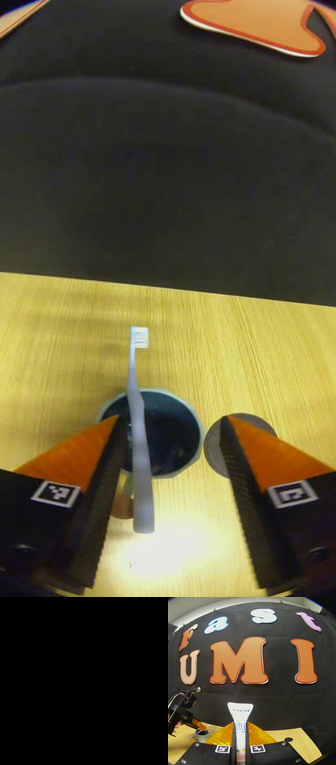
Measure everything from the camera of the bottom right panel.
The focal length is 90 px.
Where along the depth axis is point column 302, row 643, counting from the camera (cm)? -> 38.5
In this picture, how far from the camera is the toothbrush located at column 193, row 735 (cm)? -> 24.8
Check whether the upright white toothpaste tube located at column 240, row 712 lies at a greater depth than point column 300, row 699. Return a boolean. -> false
